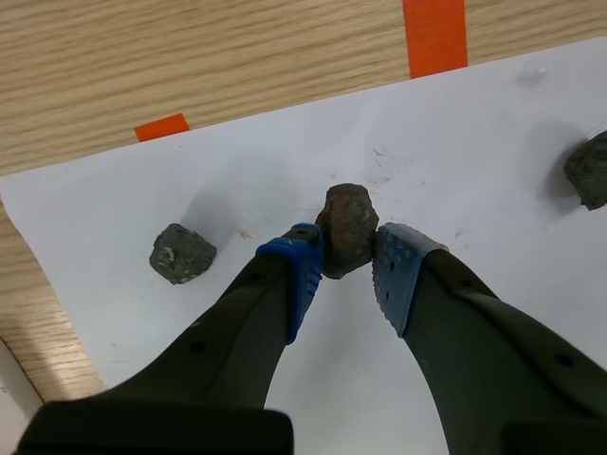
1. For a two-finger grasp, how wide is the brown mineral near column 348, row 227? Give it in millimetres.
About 20mm.
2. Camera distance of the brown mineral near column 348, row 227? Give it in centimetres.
It's 13.5cm away.
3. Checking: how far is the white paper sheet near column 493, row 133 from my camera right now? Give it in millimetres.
The depth is 138mm.
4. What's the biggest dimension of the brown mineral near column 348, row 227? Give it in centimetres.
3.3cm end to end.
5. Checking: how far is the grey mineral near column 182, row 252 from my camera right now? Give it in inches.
The grey mineral near column 182, row 252 sits about 5.3in away.
